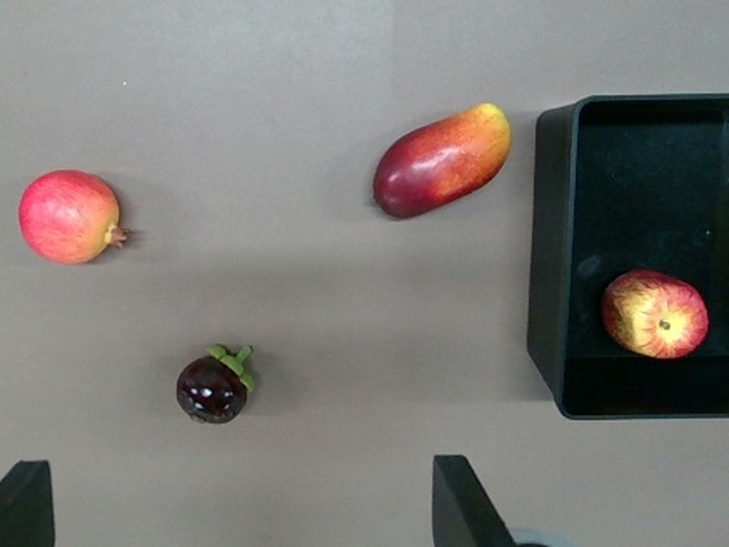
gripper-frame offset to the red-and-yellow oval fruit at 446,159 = 5.1 inches to the right, then 3.4 inches up, then 13.3 inches forward
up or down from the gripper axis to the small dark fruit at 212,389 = down
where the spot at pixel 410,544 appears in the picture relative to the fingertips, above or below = below
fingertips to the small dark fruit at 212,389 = 15.0 inches
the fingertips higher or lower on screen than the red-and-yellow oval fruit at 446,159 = lower
